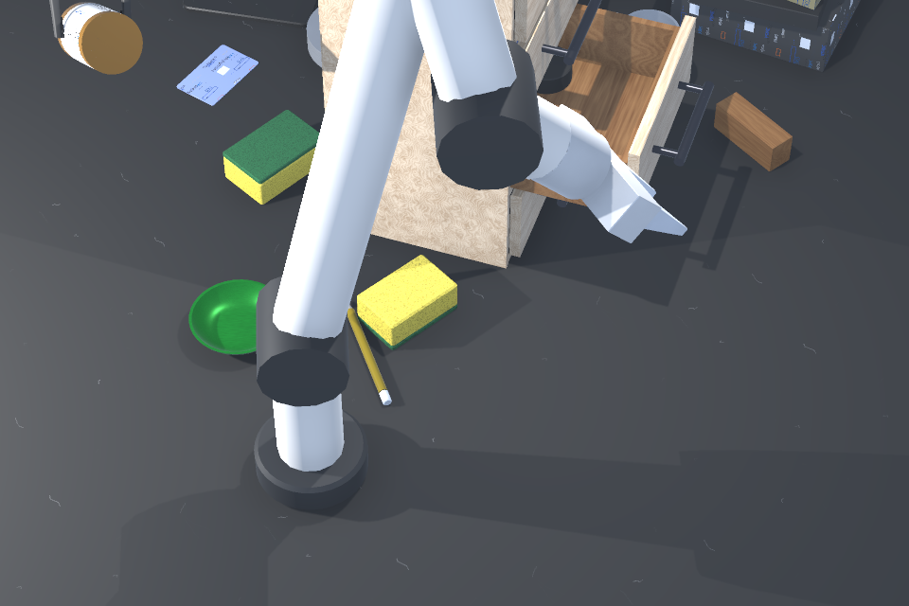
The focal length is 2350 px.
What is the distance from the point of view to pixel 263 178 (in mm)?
2520

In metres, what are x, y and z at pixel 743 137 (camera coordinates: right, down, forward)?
(0.319, -0.182, 2.587)

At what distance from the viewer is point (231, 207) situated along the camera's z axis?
8.353 ft

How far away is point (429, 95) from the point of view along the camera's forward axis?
7.651 ft

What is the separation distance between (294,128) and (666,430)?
54.9 centimetres

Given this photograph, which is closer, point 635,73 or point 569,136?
point 569,136

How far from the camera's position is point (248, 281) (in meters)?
2.45

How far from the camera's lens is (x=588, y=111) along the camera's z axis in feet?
8.14

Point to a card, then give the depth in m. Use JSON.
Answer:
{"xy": [217, 75], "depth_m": 2.680}

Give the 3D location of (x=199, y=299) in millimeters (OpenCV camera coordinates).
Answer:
(-264, -3, 2432)

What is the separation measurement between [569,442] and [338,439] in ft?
0.78

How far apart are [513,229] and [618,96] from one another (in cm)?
18.6

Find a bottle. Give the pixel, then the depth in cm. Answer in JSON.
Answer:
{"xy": [100, 38], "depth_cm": 224.5}

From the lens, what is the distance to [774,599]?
87.23 inches

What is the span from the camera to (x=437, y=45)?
5.982ft

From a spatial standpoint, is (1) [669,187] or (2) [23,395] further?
(1) [669,187]

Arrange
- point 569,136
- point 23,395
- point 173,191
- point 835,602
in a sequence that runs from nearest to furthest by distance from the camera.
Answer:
point 569,136
point 835,602
point 23,395
point 173,191

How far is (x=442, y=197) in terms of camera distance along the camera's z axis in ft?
8.00

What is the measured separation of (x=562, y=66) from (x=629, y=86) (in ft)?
0.25
